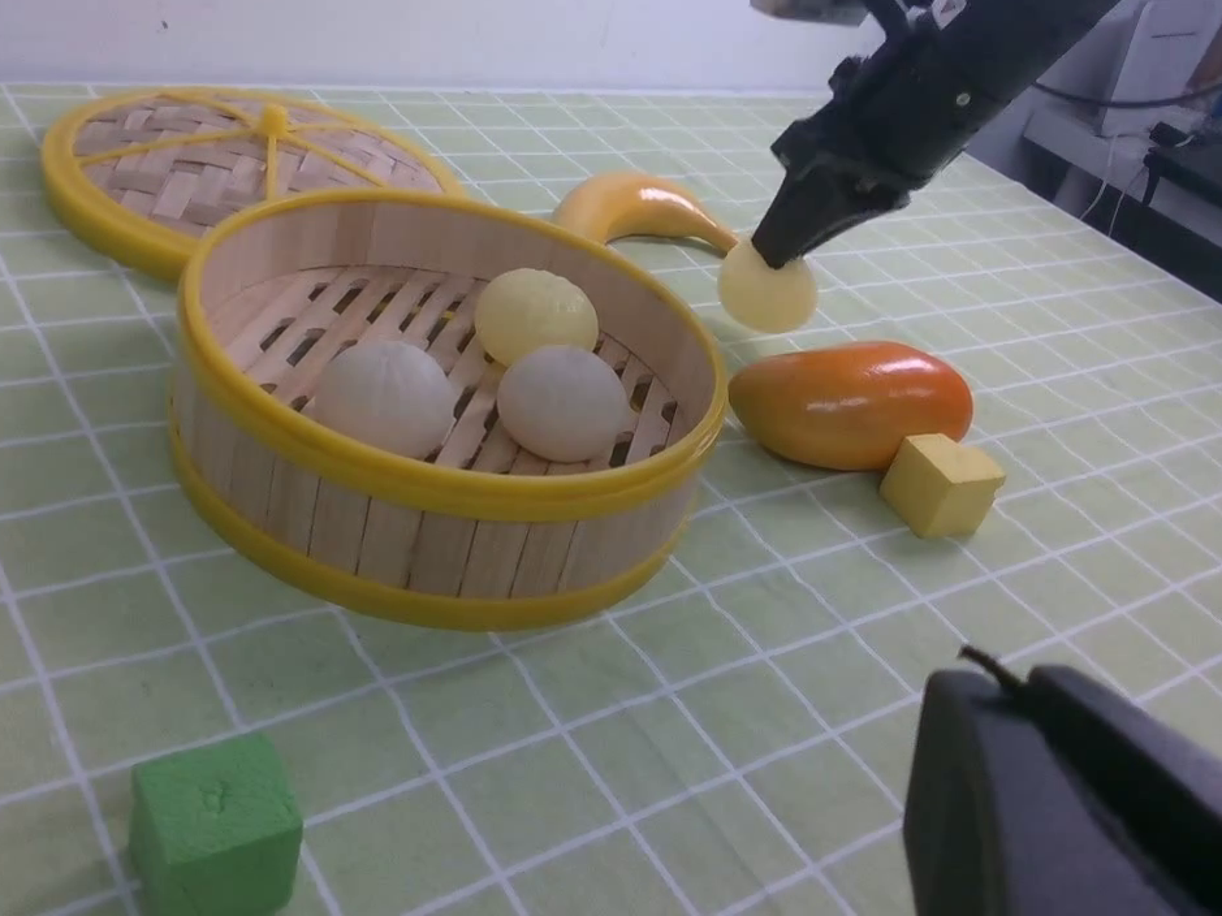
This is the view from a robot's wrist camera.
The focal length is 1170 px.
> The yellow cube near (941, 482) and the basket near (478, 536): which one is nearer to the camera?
the basket
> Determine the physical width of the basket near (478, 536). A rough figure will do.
195 millimetres
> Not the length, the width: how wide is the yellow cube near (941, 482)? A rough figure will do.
49 millimetres
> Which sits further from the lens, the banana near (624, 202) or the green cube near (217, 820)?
the banana
